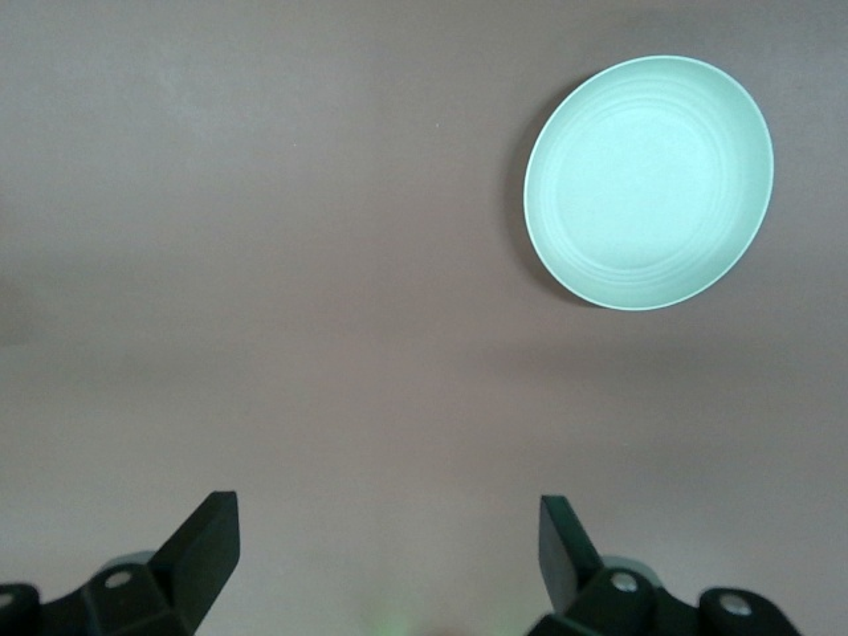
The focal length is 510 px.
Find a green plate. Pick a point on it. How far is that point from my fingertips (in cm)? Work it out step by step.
Where the fingertips would meet: pixel (393, 506), depth ≈ 16.4 cm
Green plate: pixel (652, 164), depth ≈ 47.2 cm
Ahead = object depth - fingertip depth = 47.2 - 16.4 = 30.8 cm
Right of the fingertips ≈ 21.9 cm
Down from the fingertips ≈ -20.3 cm
Distance = sqrt(ahead^2 + right^2 + down^2) = sqrt(30.8^2 + 21.9^2 + (-20.3)^2) = 42.9 cm
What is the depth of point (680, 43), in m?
0.444
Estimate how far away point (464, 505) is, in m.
0.589
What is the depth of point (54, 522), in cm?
60.6
